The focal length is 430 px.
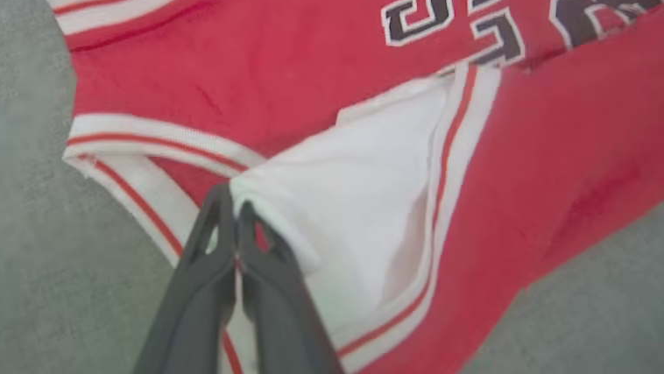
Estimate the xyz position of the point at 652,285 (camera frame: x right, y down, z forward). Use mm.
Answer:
(129, 39, 205)

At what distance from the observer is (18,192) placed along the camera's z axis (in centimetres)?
17.1

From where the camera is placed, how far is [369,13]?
0.674ft

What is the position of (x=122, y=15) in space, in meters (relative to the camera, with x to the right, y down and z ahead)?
(-0.095, -0.078, 0.175)

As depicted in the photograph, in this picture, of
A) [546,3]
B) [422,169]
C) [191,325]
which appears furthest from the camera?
[546,3]

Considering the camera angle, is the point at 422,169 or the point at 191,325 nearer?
the point at 191,325

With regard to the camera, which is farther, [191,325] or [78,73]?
[78,73]

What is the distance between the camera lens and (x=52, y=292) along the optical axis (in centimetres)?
16.5

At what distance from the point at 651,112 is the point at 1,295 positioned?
0.923ft

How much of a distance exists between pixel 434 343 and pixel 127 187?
0.132 metres

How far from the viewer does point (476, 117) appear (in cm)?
17.4

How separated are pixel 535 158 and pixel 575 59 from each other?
5.2 cm

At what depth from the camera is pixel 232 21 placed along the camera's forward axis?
7.60 inches

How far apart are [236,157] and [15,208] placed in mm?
102

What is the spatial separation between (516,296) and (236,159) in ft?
0.407

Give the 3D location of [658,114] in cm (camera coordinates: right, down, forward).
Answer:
(13.5, -3.1, 20.1)

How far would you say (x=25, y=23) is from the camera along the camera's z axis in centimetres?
19.2

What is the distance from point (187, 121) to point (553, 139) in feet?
0.486

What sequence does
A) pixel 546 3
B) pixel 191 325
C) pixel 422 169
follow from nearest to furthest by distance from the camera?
pixel 191 325, pixel 422 169, pixel 546 3

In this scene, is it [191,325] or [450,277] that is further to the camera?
[450,277]

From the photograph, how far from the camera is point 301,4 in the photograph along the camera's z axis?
0.658 ft

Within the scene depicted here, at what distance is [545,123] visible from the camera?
18.3 centimetres

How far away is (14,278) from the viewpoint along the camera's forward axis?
0.537 feet
